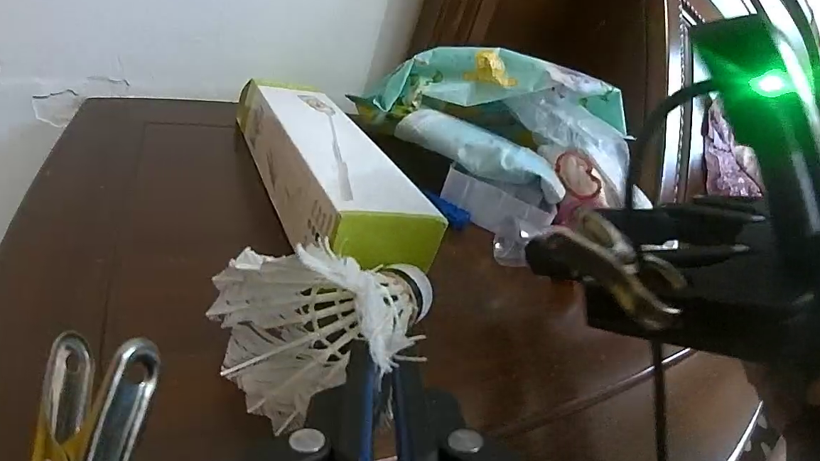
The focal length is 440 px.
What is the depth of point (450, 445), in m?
0.081
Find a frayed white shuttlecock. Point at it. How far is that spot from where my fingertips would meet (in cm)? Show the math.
Where the fingertips would meet: pixel (375, 356), depth ≈ 13.1 cm
Frayed white shuttlecock: pixel (297, 310), depth ≈ 13.2 cm
Forward = object depth − fingertip depth = 13.2 − 13.1 = 0.1 cm
Right of the fingertips ≈ -2.4 cm
Down from the fingertips ≈ -1.4 cm
Distance = √(forward² + right² + down²) = √(0.1² + (-2.4)² + (-1.4)²) = 2.8 cm
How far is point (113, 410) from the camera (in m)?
0.081
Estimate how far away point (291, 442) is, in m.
0.081
